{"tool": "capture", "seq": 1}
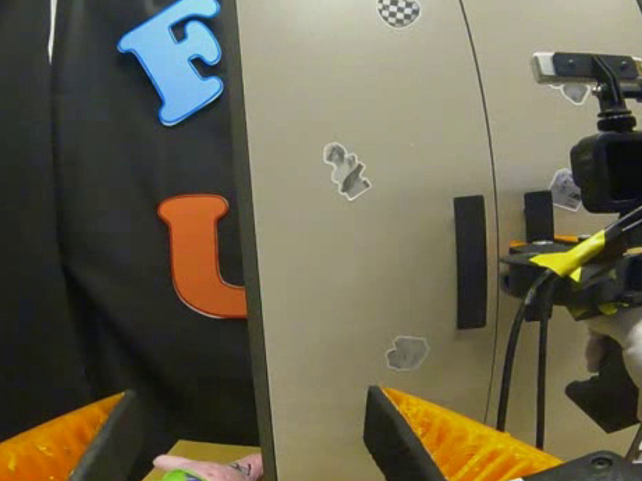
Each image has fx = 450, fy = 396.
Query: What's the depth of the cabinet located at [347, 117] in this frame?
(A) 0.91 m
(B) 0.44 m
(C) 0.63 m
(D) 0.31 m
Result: (B)
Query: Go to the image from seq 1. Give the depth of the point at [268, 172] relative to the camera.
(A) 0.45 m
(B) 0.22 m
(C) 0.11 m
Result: (A)
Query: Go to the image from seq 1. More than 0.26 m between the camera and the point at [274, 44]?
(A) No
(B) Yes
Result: (B)
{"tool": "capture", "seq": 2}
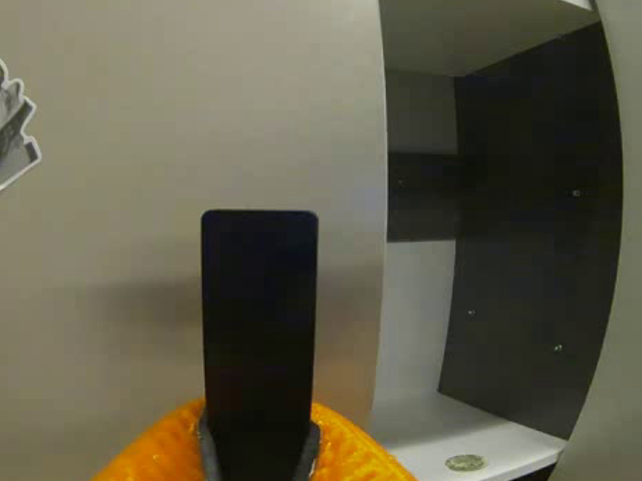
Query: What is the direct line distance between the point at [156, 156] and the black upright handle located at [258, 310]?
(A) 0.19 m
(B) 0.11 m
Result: (B)
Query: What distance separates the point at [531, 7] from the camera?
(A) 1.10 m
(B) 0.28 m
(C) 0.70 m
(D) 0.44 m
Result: (B)
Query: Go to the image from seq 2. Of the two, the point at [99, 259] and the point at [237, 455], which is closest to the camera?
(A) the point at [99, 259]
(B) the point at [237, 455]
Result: (B)
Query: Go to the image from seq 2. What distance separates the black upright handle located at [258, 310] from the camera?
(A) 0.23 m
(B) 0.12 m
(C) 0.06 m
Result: (B)
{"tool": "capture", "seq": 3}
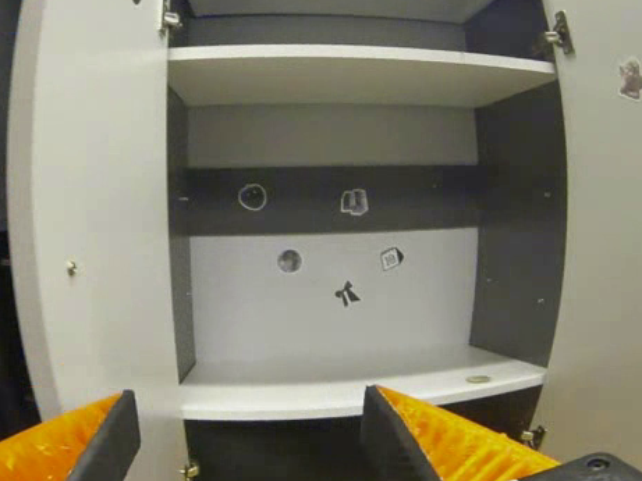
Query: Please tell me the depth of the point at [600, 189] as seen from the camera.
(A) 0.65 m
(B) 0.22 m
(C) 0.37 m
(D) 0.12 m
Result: (C)
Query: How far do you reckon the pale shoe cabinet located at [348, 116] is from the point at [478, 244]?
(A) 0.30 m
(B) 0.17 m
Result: (A)
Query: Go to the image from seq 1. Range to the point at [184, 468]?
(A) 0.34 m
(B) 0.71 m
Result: (B)
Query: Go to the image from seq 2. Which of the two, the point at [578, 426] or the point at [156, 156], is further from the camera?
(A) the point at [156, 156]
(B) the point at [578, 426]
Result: (B)
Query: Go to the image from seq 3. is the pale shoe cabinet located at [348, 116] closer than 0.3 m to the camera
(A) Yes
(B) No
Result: (B)
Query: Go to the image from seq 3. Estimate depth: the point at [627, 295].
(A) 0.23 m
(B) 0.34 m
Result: (B)
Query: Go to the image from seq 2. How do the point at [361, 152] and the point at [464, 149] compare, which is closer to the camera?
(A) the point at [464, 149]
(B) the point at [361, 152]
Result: (B)
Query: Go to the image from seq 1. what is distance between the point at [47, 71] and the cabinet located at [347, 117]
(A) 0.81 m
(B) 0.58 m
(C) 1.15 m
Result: (A)
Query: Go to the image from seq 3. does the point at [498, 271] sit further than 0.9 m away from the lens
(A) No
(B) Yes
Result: (A)
